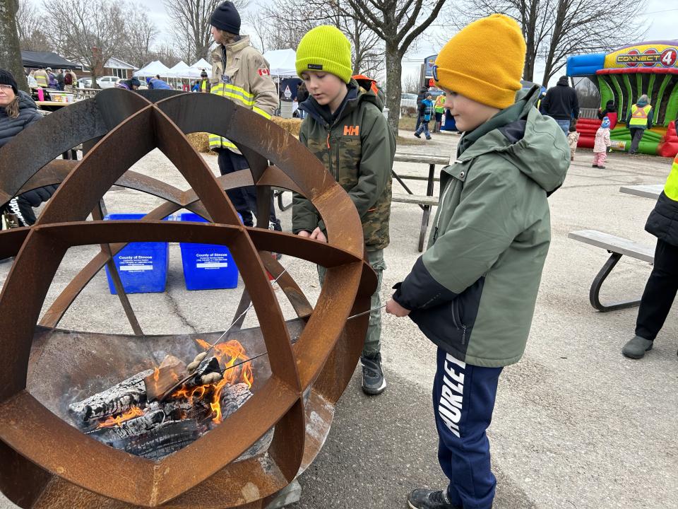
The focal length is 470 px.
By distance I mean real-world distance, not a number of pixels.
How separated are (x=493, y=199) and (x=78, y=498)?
1.63 m

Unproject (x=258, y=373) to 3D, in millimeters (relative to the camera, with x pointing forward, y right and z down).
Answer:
(2322, -399, 588)

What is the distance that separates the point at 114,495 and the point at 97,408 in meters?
0.87

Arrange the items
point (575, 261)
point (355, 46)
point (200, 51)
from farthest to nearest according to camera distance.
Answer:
point (200, 51) → point (355, 46) → point (575, 261)

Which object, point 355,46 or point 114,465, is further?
point 355,46

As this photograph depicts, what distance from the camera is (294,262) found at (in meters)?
4.94

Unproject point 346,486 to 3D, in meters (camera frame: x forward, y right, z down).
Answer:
(2.15, 0.03, 1.06)

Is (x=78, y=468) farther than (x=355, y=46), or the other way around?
(x=355, y=46)

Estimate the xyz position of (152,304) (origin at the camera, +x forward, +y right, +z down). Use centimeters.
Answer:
(386, -153, 41)

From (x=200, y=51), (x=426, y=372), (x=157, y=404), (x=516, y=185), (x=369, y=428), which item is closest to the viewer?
(x=516, y=185)

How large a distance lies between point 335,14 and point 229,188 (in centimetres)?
1518

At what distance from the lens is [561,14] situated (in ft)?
78.8

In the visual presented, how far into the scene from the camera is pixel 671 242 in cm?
304

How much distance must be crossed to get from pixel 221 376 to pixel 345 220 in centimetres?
94

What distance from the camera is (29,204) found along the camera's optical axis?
4645 millimetres

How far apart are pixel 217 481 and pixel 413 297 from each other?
0.89 meters

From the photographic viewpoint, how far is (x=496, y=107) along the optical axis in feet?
5.40

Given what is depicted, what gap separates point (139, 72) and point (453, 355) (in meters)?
33.4

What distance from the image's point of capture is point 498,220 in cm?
150

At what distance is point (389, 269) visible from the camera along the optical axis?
4812 millimetres

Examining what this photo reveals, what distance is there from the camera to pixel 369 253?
263 centimetres

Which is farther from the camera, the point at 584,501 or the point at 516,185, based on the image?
the point at 584,501

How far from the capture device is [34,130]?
5.98ft
